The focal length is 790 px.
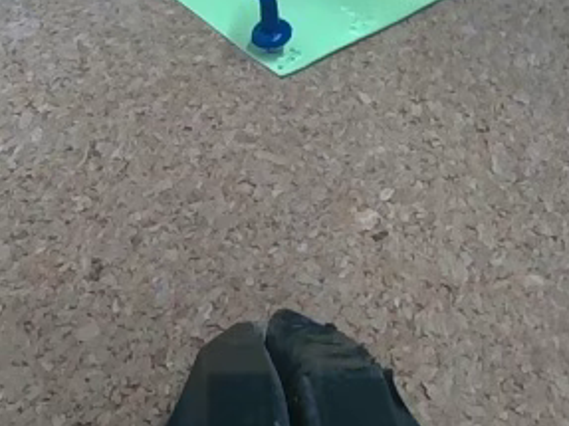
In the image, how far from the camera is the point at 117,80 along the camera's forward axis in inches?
5.59

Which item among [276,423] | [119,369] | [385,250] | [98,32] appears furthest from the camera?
[98,32]

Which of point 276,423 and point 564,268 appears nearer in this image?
point 276,423

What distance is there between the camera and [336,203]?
12.9cm

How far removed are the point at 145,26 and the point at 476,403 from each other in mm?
95

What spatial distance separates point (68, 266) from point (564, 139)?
0.302 ft

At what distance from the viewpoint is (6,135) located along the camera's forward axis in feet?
0.421

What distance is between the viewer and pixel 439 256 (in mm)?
124

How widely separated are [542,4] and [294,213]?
0.089m

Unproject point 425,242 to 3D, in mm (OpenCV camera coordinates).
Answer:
(22, 5, 126)

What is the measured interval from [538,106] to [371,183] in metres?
0.042

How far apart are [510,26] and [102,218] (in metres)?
0.100

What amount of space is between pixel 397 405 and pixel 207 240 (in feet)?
0.155

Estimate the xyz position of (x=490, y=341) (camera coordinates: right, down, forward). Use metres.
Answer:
(0.029, 0.019, 0.114)

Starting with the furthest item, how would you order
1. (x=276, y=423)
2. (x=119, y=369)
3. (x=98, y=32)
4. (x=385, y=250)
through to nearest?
(x=98, y=32) → (x=385, y=250) → (x=119, y=369) → (x=276, y=423)

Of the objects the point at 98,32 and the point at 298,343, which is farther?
the point at 98,32

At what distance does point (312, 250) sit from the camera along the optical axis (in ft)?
0.397

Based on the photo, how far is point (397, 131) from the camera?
143mm

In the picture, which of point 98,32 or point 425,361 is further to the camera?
point 98,32

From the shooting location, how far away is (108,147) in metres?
0.130

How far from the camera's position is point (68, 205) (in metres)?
0.120

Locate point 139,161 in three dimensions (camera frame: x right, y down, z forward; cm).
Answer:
(-2.4, -0.8, 12.9)

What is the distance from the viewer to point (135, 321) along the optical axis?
0.107 meters
